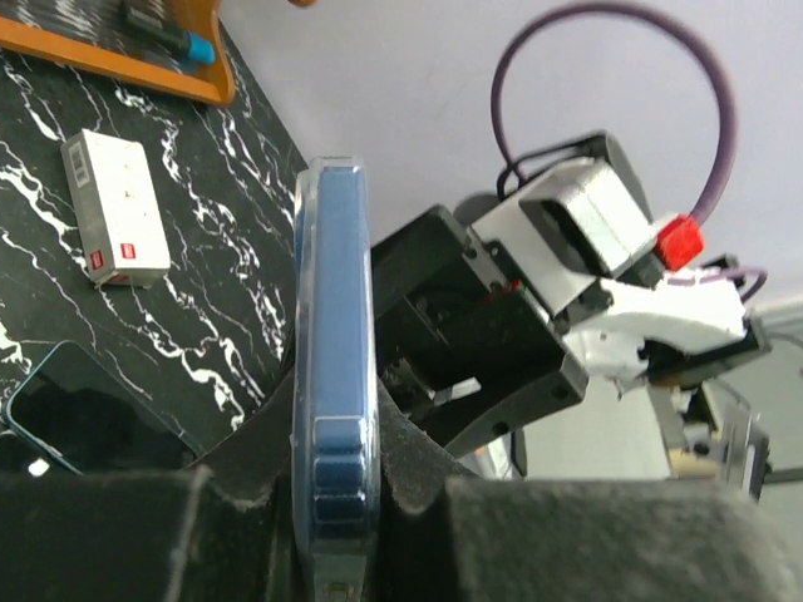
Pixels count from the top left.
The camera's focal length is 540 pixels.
Not the length, the width: how wide is the small white box? In cm, please. -> 6.1
Tell me which of the small white box and the blue phone located at (336, 413) sits nearer to the lens. -> blue phone
Work out how far the dark phone located at (70, 410) is from the camera's viewpoint. In cm, please. -> 36.3
how long is the small white box actually, not in the image
In cm, please. -> 11.9
